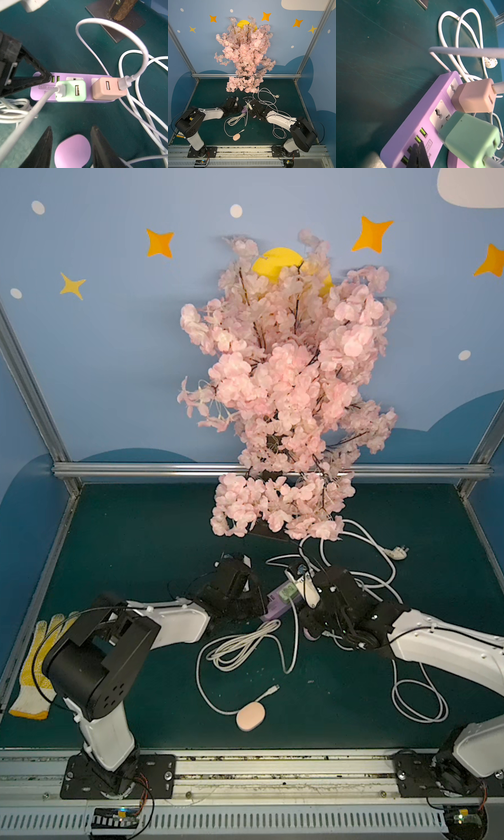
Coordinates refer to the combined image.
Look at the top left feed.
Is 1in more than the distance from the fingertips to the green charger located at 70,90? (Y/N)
N
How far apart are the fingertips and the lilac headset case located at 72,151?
The fingertips are 86mm from the lilac headset case located at 72,151.
